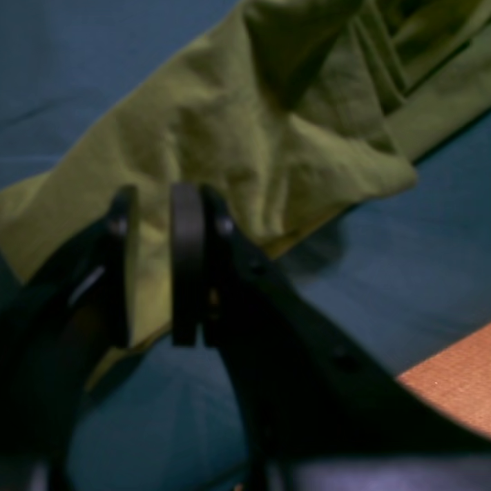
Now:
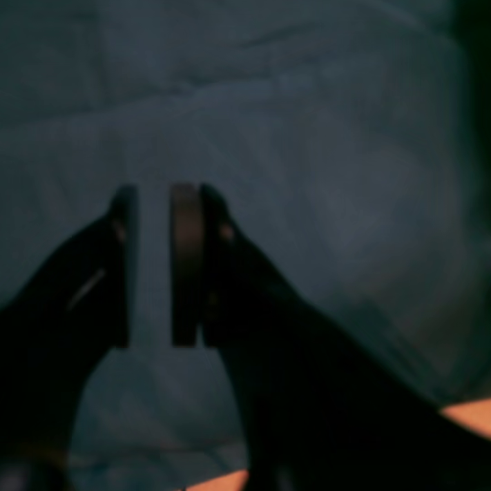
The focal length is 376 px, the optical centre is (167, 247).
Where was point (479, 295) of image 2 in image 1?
hidden
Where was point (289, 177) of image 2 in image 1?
hidden
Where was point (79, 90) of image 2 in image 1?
out of view
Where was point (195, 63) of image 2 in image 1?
out of view
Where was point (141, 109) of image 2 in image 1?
out of view
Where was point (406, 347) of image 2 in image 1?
[222, 400]
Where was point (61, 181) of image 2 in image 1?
out of view
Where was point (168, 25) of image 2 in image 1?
out of view
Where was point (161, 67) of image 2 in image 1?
out of view
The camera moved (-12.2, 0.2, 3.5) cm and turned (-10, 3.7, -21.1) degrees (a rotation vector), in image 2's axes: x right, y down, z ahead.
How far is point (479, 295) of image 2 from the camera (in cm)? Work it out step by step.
Same point in image 1: hidden, so can't triangulate
Depth ≈ 17.2 cm
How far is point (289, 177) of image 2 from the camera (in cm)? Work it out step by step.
Same point in image 1: hidden, so can't triangulate
Depth ≈ 17.1 cm
